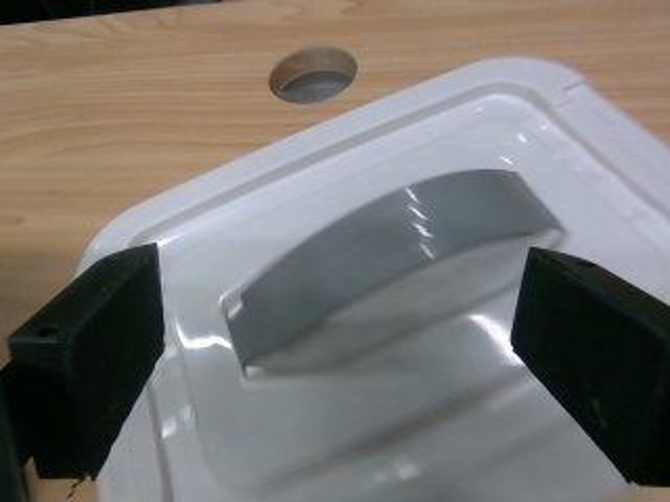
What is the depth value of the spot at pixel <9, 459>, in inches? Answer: 1.8 inches
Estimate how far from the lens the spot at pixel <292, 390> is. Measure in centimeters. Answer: 16.1 centimeters
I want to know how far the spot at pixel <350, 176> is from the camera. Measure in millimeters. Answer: 211 millimeters
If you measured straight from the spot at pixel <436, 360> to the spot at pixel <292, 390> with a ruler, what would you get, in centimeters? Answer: 5.2 centimeters
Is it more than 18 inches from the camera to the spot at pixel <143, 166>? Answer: no
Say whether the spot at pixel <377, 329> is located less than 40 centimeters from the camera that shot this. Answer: yes
